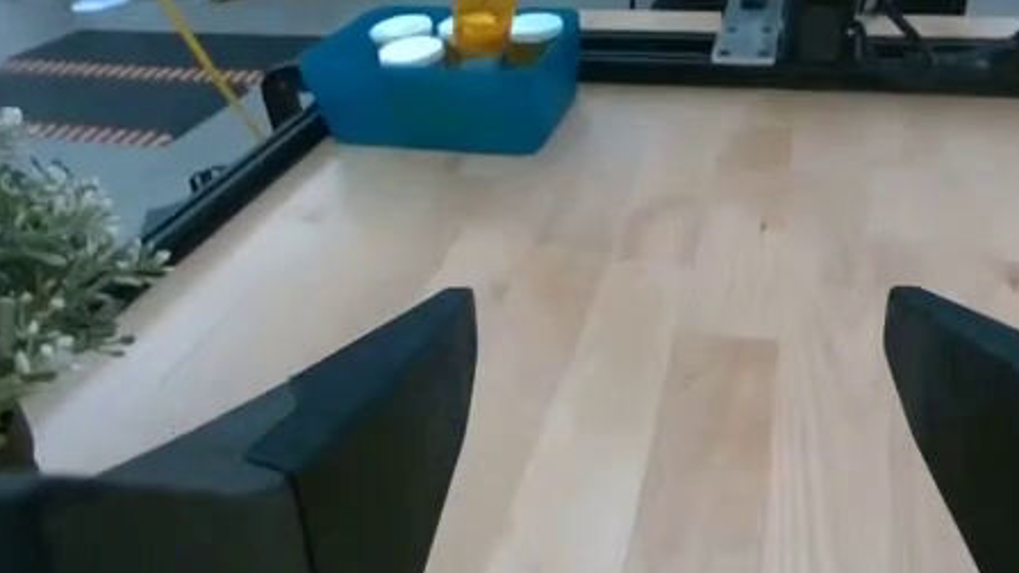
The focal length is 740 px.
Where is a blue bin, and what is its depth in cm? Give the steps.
Location: (483, 108)
Endpoints: (303, 77), (576, 82)
Size in the image = sqrt((576 - 303)^2 + (82 - 77)^2) = 273 px
Actual size: about 19.5 cm
Depth = focal length * actual size / size in the image = 740 * 19.5 / 273 = 52.9 cm
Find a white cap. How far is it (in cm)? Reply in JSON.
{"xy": [417, 51], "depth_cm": 51.7}
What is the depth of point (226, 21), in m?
3.502
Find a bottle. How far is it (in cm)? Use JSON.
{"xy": [483, 5], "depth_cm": 48.8}
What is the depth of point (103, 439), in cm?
32.1
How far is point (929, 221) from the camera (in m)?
0.417
